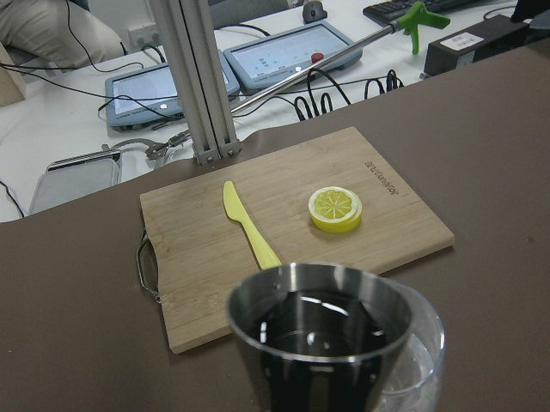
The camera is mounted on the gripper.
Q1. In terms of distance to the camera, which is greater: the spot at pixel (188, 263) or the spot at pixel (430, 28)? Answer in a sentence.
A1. Between the spot at pixel (188, 263) and the spot at pixel (430, 28), the greater distance from the camera belongs to the spot at pixel (430, 28).

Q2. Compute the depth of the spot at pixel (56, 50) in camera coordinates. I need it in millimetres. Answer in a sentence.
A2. The spot at pixel (56, 50) is at a depth of 1207 mm.

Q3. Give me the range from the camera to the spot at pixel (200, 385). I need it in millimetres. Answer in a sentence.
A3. The camera is separated from the spot at pixel (200, 385) by 381 mm.

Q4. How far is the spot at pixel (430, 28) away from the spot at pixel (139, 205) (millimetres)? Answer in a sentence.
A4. The straight-line distance between the spot at pixel (430, 28) and the spot at pixel (139, 205) is 891 mm.

